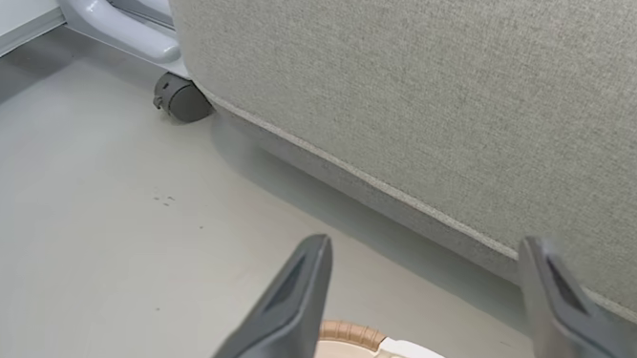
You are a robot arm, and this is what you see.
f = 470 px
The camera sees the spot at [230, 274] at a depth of 18.3 in.
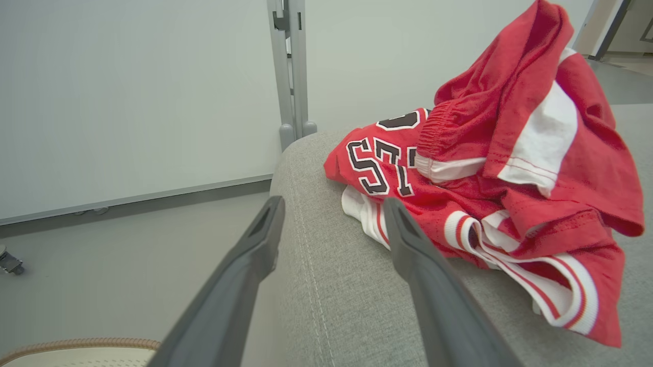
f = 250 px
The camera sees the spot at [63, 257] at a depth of 24.5 in.
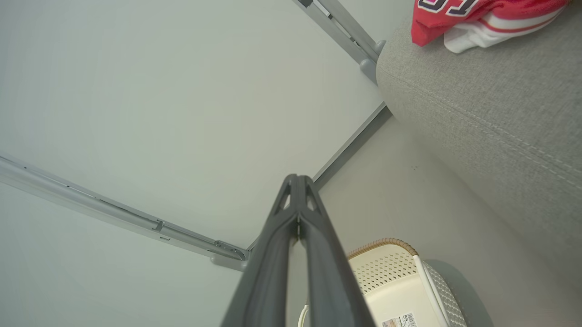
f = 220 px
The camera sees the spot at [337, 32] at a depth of 25.5 in.
